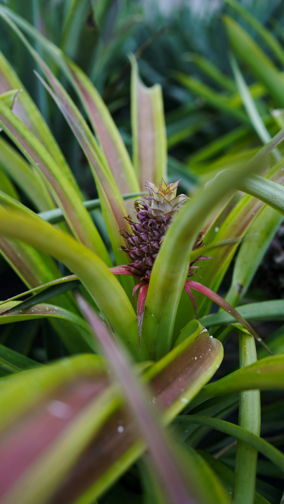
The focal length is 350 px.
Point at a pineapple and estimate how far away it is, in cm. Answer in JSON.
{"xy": [151, 239], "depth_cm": 25.1}
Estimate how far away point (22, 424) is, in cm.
15.5
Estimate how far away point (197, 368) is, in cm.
21.0
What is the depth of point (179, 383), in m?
0.201
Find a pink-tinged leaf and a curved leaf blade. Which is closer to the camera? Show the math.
Pink-tinged leaf: at (94, 161), depth ≈ 29.0 cm
Curved leaf blade: at (147, 129), depth ≈ 38.0 cm
Comparison: 29.0 < 38.0
Closer to the camera: pink-tinged leaf
